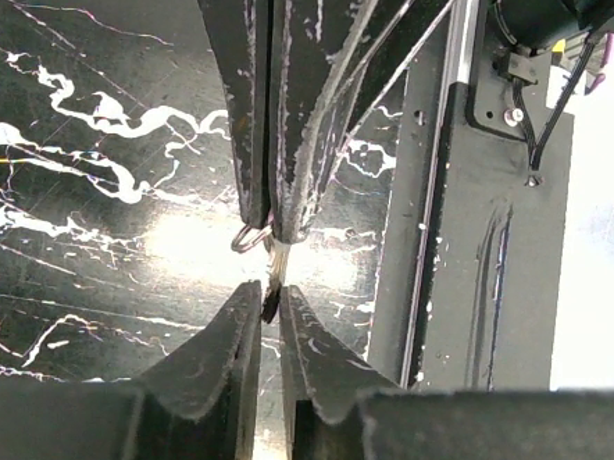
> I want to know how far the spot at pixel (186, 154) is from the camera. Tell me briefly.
I'd estimate 33.9 centimetres.
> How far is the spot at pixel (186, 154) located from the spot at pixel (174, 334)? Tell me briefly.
roughly 11.2 centimetres
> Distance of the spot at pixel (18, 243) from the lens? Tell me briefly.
It's about 29.8 centimetres away.
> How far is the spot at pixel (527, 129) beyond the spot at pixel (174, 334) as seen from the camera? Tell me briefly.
That's about 10.5 centimetres.
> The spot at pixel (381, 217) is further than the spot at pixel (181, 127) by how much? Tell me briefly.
It's 5.3 centimetres deeper.
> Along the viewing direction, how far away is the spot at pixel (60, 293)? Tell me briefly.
Roughly 30.5 centimetres.
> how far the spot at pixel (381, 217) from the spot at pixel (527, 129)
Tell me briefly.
I'd say 14.5 centimetres.
